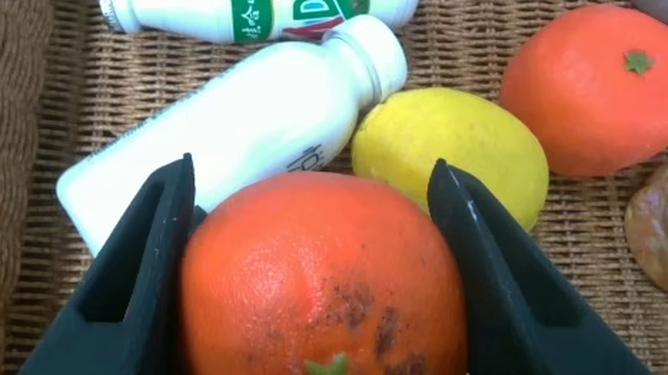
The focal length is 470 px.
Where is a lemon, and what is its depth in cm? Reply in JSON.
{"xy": [432, 123], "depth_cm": 17.4}
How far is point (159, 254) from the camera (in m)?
0.097
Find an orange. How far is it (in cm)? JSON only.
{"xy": [322, 358], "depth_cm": 8.4}
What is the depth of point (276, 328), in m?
0.085
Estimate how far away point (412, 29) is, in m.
0.254
